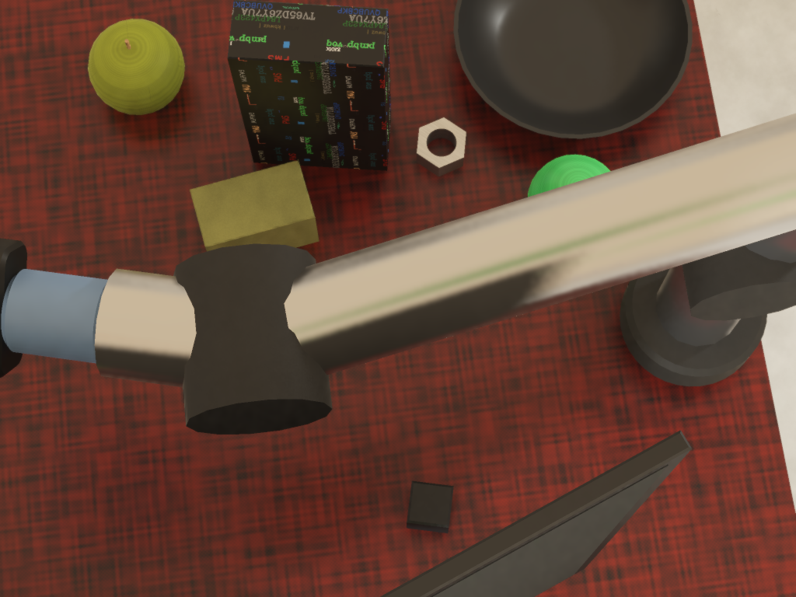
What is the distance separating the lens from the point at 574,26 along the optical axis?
1.10 metres

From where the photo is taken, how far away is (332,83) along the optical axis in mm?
945

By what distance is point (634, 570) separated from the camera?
1000 millimetres

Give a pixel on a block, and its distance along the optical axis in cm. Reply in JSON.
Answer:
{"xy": [430, 507], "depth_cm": 98.5}

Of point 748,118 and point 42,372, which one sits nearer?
point 42,372

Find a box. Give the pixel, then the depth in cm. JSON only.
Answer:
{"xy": [256, 209], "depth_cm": 101.8}

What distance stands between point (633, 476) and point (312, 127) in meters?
0.49

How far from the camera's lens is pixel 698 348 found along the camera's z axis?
1.00 m

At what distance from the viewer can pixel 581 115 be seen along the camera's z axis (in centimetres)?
108.0

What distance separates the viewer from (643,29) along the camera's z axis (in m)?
1.10

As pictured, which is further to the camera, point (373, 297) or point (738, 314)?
point (738, 314)

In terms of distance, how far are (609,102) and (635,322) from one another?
0.17m

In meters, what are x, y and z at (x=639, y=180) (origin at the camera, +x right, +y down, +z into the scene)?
(0.113, -0.055, 0.736)

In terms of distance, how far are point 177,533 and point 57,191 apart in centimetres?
25.1

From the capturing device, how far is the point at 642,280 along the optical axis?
1.02 m

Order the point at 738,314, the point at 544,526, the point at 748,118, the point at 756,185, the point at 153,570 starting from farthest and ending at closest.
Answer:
1. the point at 748,118
2. the point at 153,570
3. the point at 738,314
4. the point at 756,185
5. the point at 544,526

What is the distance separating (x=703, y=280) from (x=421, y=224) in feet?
0.86

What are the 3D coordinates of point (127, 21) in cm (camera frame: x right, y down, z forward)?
(-18.2, -18.6, 105.6)

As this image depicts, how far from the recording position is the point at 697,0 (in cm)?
204.8
